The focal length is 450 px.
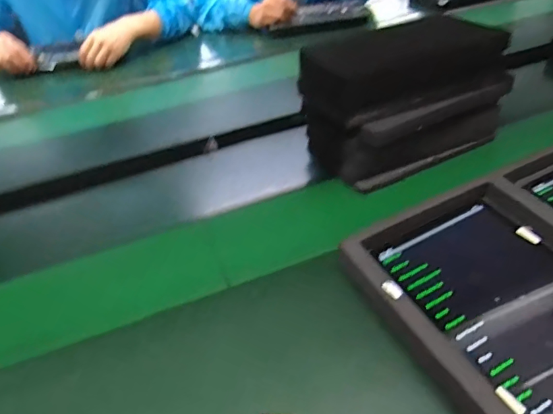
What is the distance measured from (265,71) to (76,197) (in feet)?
1.67

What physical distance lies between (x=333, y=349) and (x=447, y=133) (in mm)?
353

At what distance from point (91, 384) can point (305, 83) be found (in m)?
0.47

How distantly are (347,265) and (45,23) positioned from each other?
1.18 m

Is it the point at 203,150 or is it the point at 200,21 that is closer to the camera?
the point at 203,150

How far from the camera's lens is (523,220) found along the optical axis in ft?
1.63

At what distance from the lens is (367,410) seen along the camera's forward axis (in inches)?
15.87

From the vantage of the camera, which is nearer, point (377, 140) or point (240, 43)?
point (377, 140)

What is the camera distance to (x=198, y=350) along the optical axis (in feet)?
1.50

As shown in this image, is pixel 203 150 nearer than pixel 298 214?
No

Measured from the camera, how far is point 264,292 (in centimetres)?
47.1

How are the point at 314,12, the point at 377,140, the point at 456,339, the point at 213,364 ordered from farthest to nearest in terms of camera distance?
the point at 314,12 > the point at 377,140 > the point at 213,364 > the point at 456,339

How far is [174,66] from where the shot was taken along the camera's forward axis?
1.12 m

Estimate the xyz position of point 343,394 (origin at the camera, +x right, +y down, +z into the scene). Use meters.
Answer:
(0.061, 0.173, 0.416)

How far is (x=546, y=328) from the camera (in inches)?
15.57

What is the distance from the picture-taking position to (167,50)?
48.50 inches

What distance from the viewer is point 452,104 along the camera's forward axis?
58.3 centimetres

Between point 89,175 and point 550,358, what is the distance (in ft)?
2.12

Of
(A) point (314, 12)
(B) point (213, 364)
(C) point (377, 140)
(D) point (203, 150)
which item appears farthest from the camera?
(A) point (314, 12)

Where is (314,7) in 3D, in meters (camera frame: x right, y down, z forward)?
(0.101, -0.536, 1.212)

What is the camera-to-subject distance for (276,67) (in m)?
1.02

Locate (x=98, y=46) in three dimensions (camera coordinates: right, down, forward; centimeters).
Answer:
(-41.5, -37.5, 106.7)

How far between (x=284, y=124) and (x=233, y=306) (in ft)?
1.20
